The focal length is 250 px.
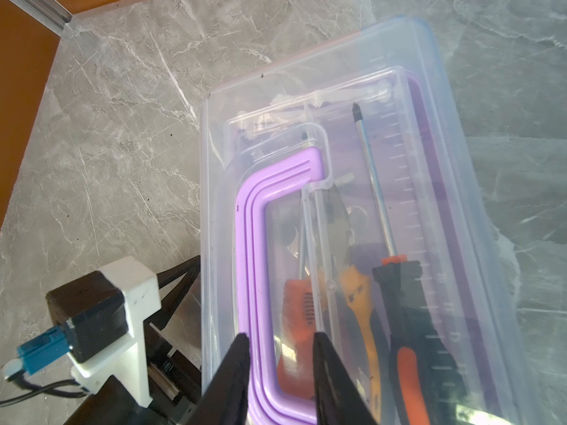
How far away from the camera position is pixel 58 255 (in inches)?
14.72

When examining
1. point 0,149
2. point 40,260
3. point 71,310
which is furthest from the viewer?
point 0,149

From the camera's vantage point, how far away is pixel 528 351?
0.18 meters

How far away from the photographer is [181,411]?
184mm

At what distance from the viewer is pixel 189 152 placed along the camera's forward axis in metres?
0.32

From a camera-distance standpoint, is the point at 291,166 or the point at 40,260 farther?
the point at 40,260

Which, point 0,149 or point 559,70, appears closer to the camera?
point 559,70

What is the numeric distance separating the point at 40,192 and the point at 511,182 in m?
0.65

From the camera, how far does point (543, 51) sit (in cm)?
21.0

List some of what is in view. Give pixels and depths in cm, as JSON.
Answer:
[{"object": "flat purple handle", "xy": [260, 258], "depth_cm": 12.9}]

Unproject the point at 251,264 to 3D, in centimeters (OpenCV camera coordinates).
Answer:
(-1.7, 2.6, 13.0)

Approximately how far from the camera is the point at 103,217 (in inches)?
13.95

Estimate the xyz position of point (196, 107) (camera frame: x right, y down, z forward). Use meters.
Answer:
(-0.119, -0.135, 0.331)

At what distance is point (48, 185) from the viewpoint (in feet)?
1.36

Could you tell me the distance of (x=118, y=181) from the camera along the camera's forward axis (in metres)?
0.36

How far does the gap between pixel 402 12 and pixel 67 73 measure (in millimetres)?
579

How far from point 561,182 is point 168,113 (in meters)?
0.42

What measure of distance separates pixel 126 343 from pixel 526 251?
11.46 inches
